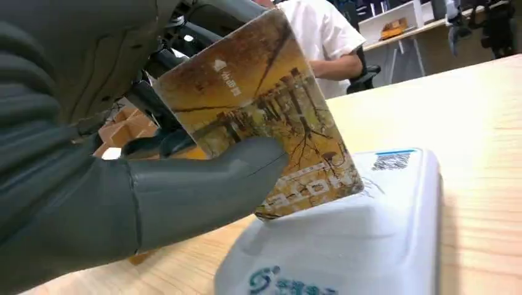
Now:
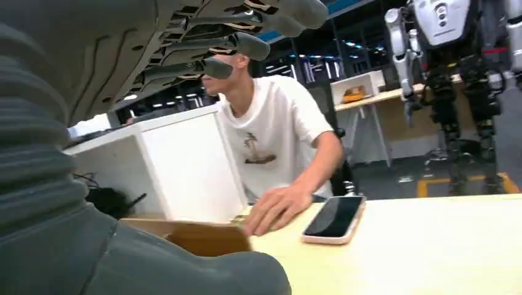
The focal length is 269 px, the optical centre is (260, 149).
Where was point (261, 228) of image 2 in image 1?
hidden
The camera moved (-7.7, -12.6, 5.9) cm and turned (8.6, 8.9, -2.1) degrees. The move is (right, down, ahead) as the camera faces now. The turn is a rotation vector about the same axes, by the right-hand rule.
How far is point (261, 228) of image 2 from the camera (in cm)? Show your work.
Match in image 1: hidden, so can't triangulate
Estimated depth ≈ 48.2 cm
